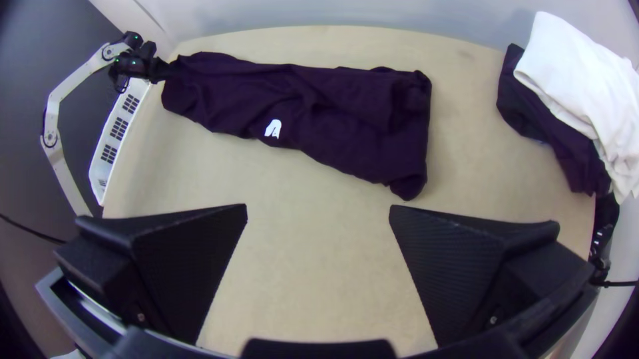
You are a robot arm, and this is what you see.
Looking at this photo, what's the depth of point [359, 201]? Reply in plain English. I'd estimate 297 mm.
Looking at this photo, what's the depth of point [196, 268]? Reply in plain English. I'd estimate 62 mm.
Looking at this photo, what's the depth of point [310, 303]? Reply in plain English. I'd estimate 262 mm.
